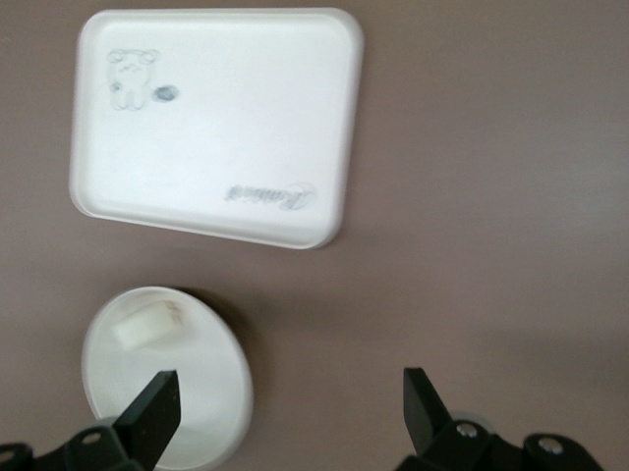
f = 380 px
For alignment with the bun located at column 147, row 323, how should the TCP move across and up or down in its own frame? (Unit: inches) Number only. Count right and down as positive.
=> (-6.2, 2.1)
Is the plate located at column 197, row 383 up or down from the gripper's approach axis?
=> down
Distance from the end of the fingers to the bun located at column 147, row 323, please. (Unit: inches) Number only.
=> 10.8
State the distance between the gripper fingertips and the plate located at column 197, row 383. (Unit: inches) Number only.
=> 11.2
